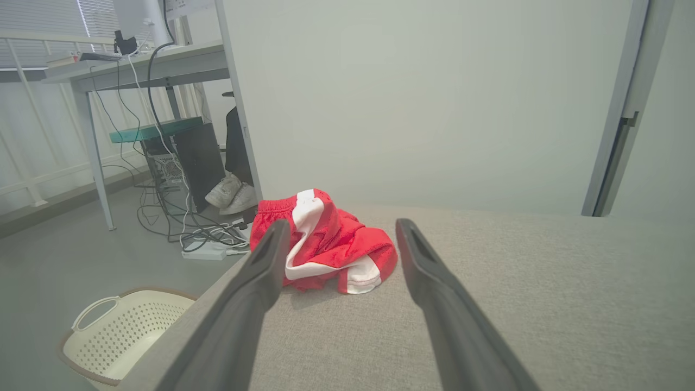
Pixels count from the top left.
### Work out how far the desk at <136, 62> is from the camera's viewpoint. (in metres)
approximately 0.864m

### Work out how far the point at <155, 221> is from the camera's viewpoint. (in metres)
approximately 1.504m

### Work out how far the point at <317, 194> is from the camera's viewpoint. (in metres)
approximately 0.314m

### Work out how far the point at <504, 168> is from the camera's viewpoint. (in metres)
approximately 0.706m

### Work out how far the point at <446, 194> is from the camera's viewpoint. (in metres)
approximately 0.772m

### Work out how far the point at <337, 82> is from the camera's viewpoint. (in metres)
approximately 0.740m

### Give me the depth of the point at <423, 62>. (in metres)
approximately 0.668m

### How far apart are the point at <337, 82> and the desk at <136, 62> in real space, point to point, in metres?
approximately 0.700m

